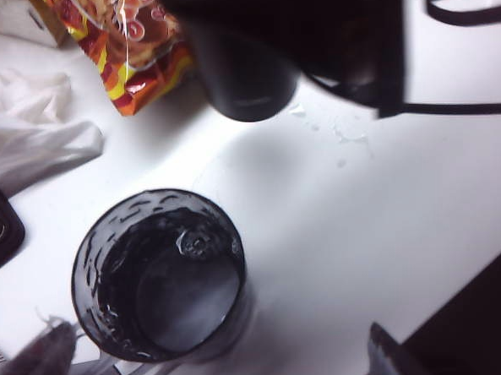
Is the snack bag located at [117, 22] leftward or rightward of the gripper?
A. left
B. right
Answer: A. left
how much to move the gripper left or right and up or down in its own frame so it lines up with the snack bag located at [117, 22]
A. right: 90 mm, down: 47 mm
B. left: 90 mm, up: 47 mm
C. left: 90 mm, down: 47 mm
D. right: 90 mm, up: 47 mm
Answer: B. left: 90 mm, up: 47 mm
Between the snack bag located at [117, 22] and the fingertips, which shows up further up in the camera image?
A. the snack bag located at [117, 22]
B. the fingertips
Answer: A. the snack bag located at [117, 22]
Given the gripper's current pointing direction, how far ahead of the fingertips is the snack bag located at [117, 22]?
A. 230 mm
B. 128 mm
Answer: A. 230 mm
